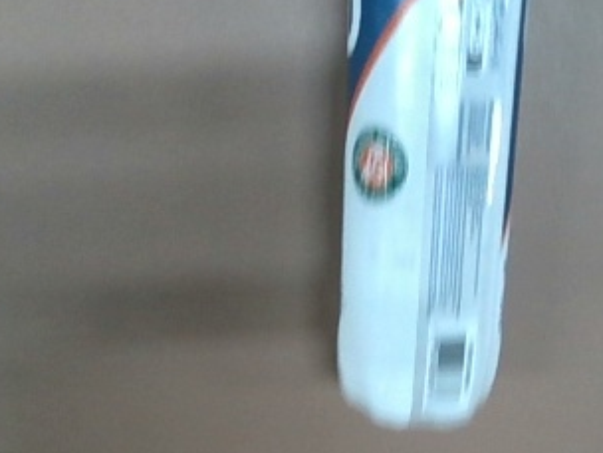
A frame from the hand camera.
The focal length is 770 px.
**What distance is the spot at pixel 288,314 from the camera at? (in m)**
0.390 meters.

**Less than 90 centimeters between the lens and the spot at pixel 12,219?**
Yes.

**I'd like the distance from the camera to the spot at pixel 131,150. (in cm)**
37.3 centimeters.

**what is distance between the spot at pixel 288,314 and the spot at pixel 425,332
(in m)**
0.090 meters.

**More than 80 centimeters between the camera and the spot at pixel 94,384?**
No.

